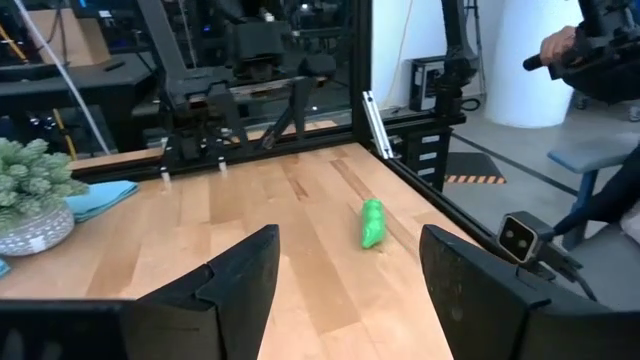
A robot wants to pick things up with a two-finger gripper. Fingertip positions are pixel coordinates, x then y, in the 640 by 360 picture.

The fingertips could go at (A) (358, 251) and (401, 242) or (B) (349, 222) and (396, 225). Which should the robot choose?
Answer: B

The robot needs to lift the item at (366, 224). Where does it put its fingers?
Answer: [[355, 227], [391, 228]]

